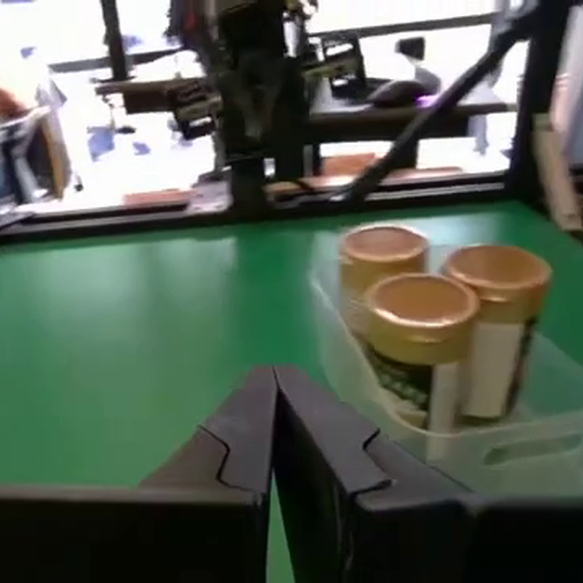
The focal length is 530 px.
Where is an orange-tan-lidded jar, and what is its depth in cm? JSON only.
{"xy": [497, 269], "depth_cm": 30.3}
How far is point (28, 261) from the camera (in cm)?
66.2
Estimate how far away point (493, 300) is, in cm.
28.5
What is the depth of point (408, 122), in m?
0.93
